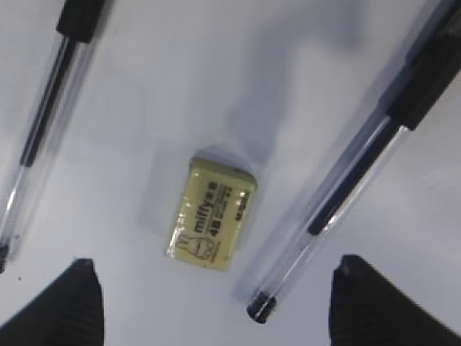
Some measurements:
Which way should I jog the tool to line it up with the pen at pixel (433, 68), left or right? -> Right.
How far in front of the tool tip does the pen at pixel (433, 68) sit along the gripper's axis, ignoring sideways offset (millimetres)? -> Approx. 51 millimetres.
